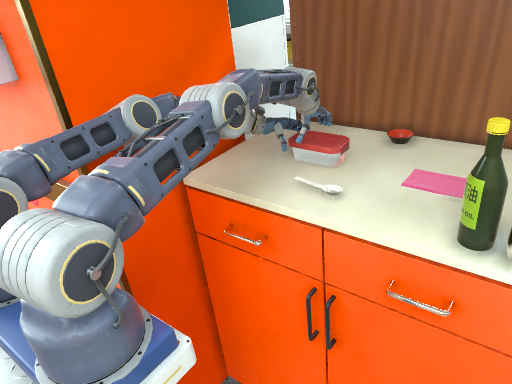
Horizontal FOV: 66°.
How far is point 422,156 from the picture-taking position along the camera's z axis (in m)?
1.119

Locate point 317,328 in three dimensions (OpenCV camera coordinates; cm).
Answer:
(17.0, 37.8, 110.0)

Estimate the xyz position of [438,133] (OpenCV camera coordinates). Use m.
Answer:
(0.556, -0.178, 1.209)

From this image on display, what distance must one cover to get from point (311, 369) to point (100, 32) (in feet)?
3.576

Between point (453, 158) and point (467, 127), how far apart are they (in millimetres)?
135

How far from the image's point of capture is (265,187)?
106.2 centimetres

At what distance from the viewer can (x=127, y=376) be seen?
52.2cm

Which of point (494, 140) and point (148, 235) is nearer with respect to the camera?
point (494, 140)

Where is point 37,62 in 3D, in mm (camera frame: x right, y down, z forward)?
(-454, -269, 825)

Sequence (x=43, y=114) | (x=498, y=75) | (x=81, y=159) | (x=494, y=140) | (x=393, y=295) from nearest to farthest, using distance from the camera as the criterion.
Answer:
(x=494, y=140), (x=81, y=159), (x=393, y=295), (x=43, y=114), (x=498, y=75)

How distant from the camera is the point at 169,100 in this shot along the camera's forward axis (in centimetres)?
94.6

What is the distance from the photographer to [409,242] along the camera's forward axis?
0.799 meters

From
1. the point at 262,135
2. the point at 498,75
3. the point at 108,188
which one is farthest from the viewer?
the point at 262,135

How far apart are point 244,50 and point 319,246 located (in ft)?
2.793

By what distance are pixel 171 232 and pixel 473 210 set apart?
82.8 centimetres

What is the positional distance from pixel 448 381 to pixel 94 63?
3.533 feet

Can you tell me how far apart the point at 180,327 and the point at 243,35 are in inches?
41.52

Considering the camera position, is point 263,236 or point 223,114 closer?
point 223,114

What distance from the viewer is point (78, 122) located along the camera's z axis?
0.905m

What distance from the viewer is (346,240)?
88.7 cm

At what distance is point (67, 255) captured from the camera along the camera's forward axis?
438mm

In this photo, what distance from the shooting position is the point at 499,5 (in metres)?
0.978

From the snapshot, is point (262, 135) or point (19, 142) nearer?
point (19, 142)
